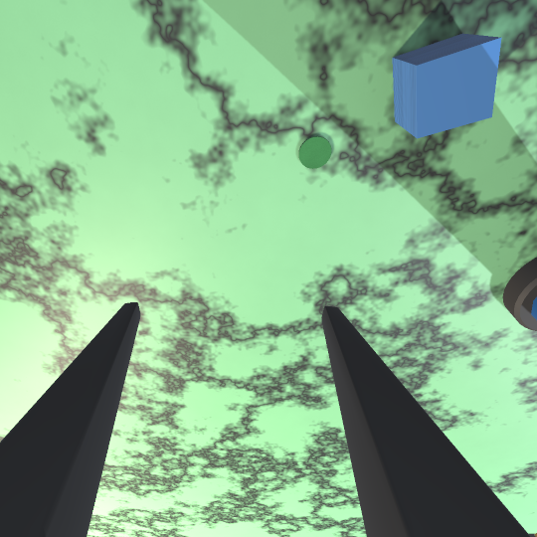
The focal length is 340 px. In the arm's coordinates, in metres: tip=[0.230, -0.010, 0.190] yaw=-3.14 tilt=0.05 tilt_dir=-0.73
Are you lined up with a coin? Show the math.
Coin: pixel (314, 152)
Where the gripper would land: (241, 165)
Gap right in the image ≈ 0.053 m
Gap up in the image ≈ 0.012 m
Image right, in the arm's axes = (cos(yaw), sin(yaw)) = (cos(-3.14), sin(-3.14)) = (-1.000, -0.002)
Image up, in the arm's axes = (-sin(yaw), cos(yaw)) = (0.002, -1.000)
Move = gap right × image right + gap up × image up = 0.053 × (-1.000, -0.002) + 0.012 × (0.002, -1.000) = (-0.053, -0.012) m
Target = tip + move = (0.230, -0.010) + (-0.053, -0.012) = (0.177, -0.022) m
Length of the move = √((-0.053)² + (-0.012)²) = 0.054 m
Lined up (within 0.02 m)? 0.054 ≥ 0.02, so no
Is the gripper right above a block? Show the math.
Block: pixel (446, 84)
Where the gripper would land: (241, 165)
Gap right in the image ≈ 0.109 m
Gap up in the image ≈ 0.062 m
Image right, in the arm's axes = (cos(yaw), sin(yaw)) = (cos(-3.14), sin(-3.14)) = (-1.000, -0.002)
Image up, in the arm's axes = (-sin(yaw), cos(yaw)) = (0.002, -1.000)
Move = gap right × image right + gap up × image up = 0.109 × (-1.000, -0.002) + 0.062 × (0.002, -1.000) = (-0.109, -0.062) m
Target = tip + move = (0.230, -0.010) + (-0.109, -0.062) = (0.121, -0.072) m
Length of the move = √((-0.109)² + (-0.062)²) = 0.125 m
Lined up (within 0.02 m)? 0.125 ≥ 0.02, so no
